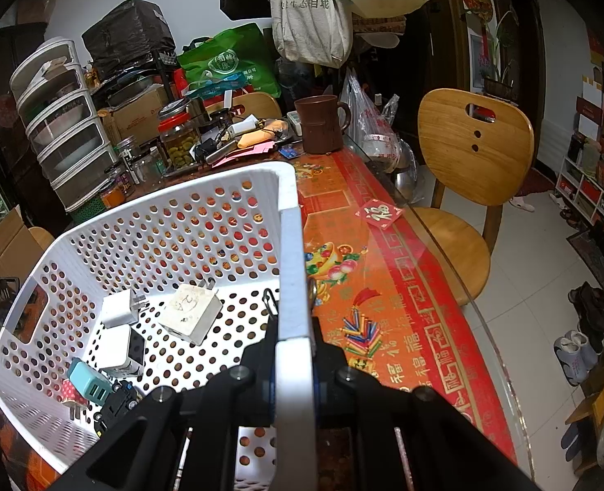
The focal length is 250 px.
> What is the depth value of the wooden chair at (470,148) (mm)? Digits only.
627
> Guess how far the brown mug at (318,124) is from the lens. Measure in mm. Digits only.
464
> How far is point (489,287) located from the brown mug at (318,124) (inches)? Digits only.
41.9
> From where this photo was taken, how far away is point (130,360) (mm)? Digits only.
173
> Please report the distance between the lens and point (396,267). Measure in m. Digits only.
0.248
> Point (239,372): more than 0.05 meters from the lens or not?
Yes
